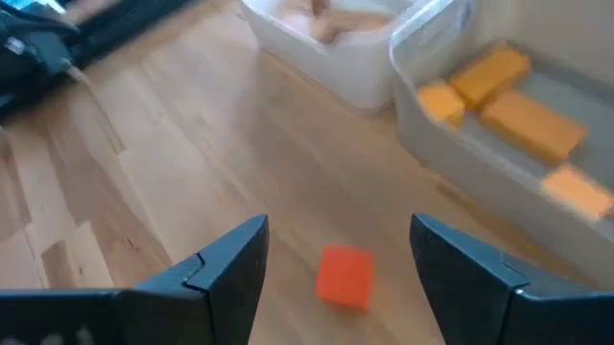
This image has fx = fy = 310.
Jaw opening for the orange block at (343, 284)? 3.0cm.
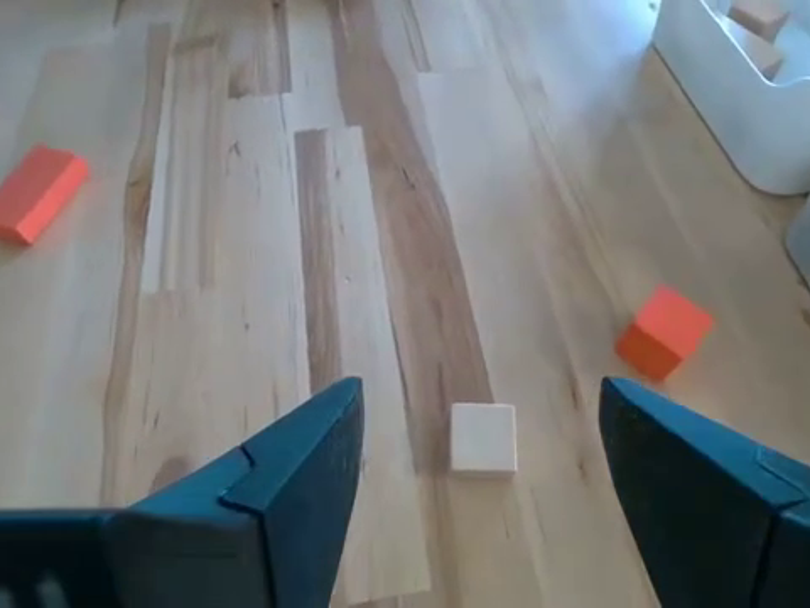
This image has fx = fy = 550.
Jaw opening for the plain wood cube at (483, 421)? 2.9cm.
